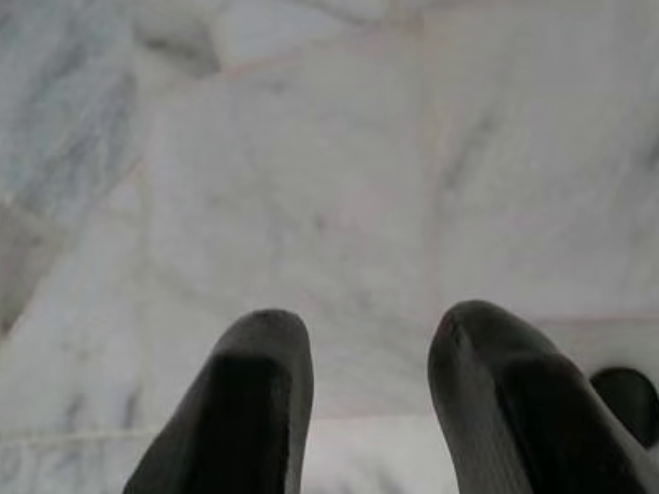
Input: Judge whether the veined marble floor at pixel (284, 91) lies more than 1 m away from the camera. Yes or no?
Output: no
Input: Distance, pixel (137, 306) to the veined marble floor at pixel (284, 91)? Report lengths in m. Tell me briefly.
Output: The distance from pixel (137, 306) to the veined marble floor at pixel (284, 91) is 0.289 m.
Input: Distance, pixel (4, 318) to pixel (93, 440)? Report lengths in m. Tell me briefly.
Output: In the real scene, pixel (4, 318) and pixel (93, 440) are separated by 0.193 m, point to point.
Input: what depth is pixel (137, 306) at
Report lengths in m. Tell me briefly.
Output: Pixel (137, 306) lies at roughly 0.760 m from the camera.
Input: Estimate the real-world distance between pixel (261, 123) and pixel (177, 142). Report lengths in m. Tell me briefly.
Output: The Euclidean distance from pixel (261, 123) to pixel (177, 142) measures 0.103 m.
